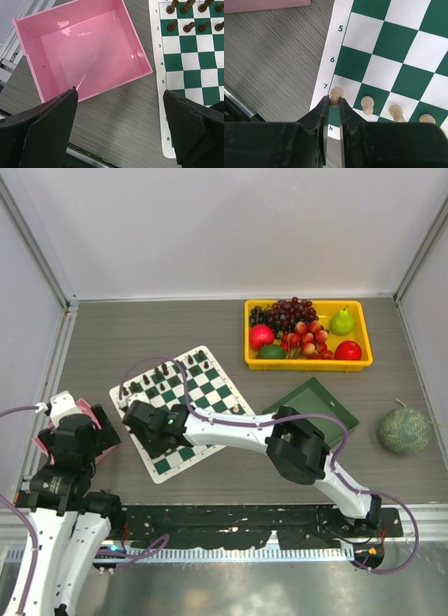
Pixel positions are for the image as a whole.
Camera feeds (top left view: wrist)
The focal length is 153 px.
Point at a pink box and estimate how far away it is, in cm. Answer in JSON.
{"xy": [85, 51], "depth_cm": 29.7}
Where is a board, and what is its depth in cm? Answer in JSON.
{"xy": [206, 59], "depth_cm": 31.5}
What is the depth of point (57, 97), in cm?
11.5
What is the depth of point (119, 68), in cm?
29.8
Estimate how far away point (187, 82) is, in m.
0.31
